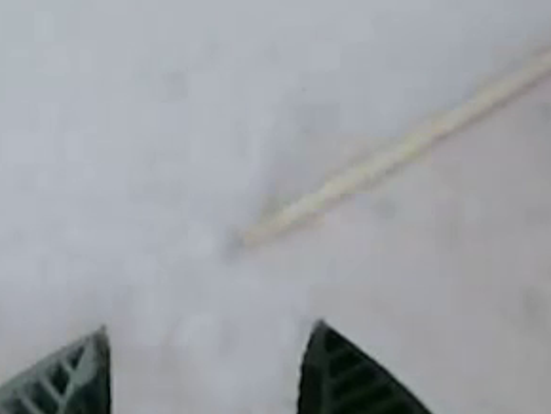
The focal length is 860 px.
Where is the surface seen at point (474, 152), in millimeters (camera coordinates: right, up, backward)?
(40, 11, -187)

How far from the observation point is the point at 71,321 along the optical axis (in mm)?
173

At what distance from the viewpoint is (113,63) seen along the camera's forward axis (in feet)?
0.634

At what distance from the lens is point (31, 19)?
0.197m

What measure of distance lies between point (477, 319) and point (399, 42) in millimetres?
62

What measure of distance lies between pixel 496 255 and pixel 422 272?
0.048 feet

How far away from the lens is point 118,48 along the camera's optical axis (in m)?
0.195

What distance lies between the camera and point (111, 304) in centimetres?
17.5

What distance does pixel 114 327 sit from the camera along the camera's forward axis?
0.569ft

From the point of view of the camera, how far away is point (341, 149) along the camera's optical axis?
7.37 inches

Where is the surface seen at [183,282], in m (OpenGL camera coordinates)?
(-0.019, -0.015, -0.177)

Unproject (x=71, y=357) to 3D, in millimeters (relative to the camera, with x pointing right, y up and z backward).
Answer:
(-29, -21, -120)

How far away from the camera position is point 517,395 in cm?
17.2

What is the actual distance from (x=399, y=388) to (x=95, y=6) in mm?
123

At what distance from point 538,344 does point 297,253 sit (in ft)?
0.157

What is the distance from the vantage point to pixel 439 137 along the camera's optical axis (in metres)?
0.188

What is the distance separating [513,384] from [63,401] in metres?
0.096

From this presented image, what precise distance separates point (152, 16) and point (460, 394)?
0.104 meters
